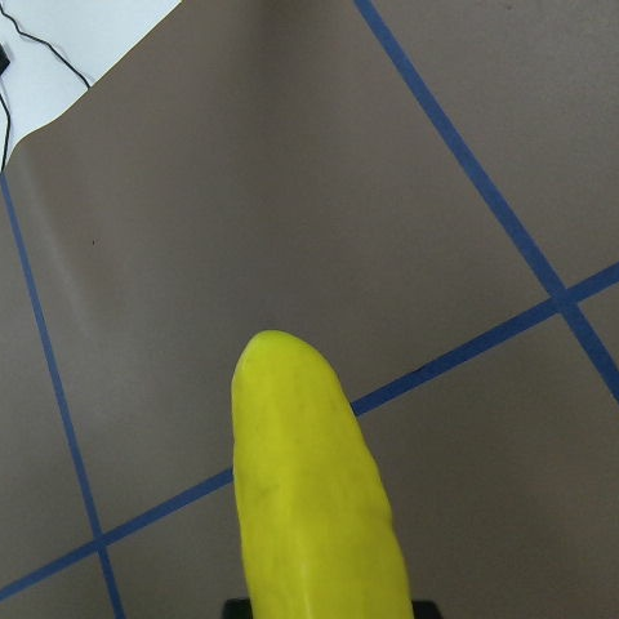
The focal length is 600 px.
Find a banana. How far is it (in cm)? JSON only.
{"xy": [320, 547], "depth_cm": 13.8}
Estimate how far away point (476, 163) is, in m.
0.400
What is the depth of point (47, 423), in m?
0.585
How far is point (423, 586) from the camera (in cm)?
37.8
